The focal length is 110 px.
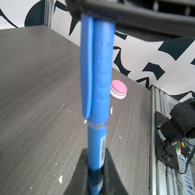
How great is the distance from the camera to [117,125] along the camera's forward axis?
0.358m

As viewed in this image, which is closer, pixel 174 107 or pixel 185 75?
pixel 174 107

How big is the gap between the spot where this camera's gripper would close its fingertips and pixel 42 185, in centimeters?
17.5

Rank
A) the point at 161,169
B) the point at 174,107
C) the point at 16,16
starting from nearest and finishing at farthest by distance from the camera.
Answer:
the point at 161,169 → the point at 174,107 → the point at 16,16

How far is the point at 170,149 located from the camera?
0.361m

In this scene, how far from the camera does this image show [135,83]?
581mm

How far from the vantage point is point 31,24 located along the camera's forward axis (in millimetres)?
586

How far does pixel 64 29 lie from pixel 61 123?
60.6 centimetres

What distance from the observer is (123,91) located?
43.7cm

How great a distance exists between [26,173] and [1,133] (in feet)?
0.307

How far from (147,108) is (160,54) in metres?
0.269

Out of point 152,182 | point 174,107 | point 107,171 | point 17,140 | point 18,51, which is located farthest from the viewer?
point 18,51

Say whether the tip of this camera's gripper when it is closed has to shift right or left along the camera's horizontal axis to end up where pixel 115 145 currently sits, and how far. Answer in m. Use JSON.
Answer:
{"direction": "right", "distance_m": 0.053}

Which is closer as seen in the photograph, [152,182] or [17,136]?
[17,136]

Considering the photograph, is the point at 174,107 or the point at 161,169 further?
the point at 174,107

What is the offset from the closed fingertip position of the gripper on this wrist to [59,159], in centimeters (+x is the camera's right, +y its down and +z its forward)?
(-7.8, 7.7, 13.9)

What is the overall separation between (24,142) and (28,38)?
44.4cm

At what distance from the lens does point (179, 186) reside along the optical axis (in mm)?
303

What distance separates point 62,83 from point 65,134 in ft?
0.575

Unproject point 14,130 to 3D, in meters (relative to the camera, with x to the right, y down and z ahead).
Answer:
(-0.182, 0.067, 0.236)

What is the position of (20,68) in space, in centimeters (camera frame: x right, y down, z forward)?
(-25.3, -8.9, 34.8)

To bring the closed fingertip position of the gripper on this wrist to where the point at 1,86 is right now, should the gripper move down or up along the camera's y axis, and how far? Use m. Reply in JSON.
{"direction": "up", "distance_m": 0.075}

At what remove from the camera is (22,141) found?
229mm

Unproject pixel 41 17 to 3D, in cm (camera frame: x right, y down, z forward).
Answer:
(-33.3, -43.9, 61.3)

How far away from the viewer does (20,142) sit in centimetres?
22.6

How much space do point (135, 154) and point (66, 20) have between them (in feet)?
2.354

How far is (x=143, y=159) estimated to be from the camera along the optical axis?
0.316 meters
